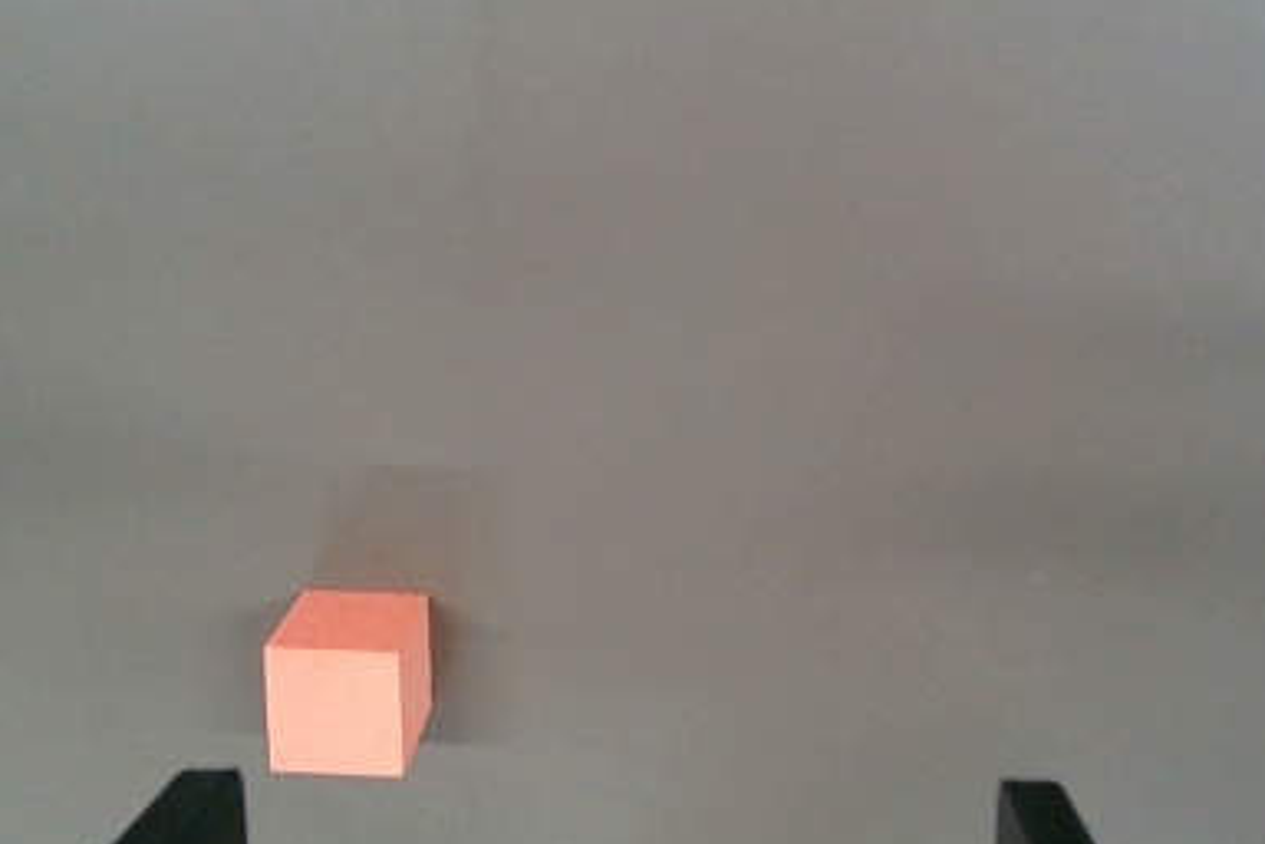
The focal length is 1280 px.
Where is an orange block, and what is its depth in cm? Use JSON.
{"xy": [347, 661], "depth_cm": 55.9}
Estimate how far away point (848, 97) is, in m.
0.552
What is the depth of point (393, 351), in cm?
58.0
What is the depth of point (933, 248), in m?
0.569
